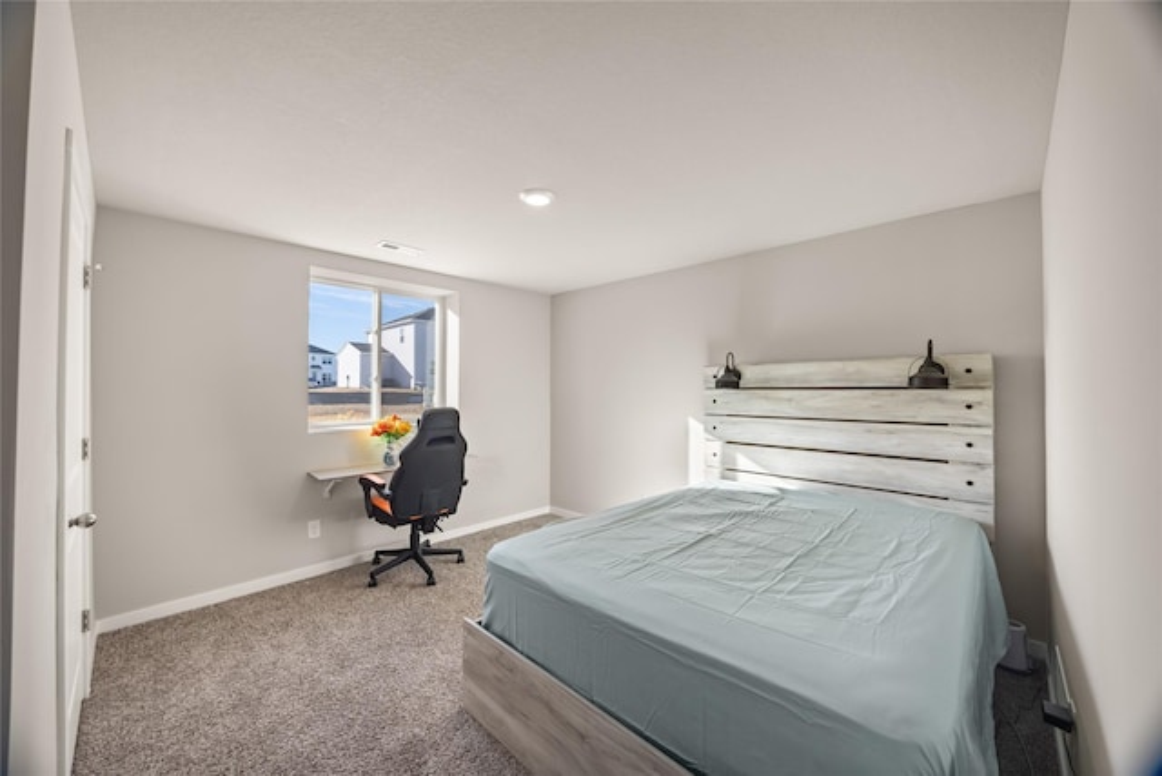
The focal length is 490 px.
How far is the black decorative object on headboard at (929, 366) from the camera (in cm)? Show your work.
Edge pixels: (928, 339), (928, 388)
Actual size ≈ 26.8 cm
Size in the image = 388 - 339 = 49 px
Distance = focal length · actual size / size in the image = 490 · 26.8 / 49 = 268.0 cm
